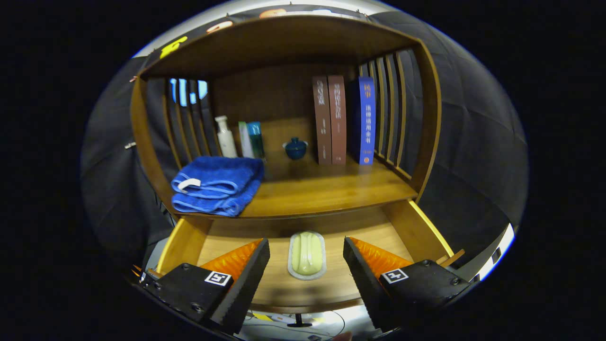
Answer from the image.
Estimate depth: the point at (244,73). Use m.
about 0.378 m
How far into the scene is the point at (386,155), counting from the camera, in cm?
about 37.8 cm
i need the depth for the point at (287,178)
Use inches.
about 14.4 in
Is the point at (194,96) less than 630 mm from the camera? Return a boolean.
true
